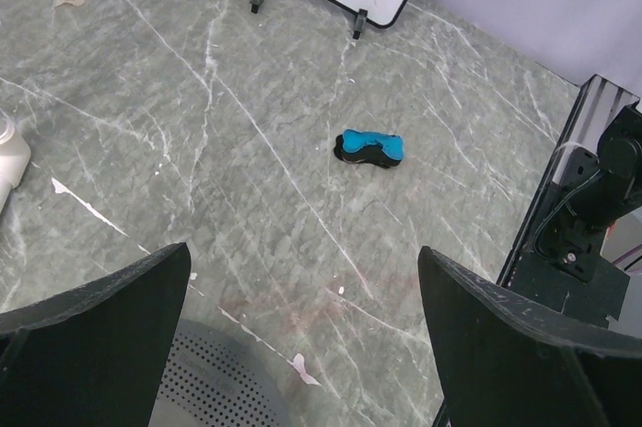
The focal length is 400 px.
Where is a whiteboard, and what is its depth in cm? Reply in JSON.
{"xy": [385, 5], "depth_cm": 55.8}
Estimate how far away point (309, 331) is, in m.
0.371
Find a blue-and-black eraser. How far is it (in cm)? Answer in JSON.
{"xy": [368, 146], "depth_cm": 45.9}
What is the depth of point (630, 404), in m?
0.053
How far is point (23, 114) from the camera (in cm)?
42.2
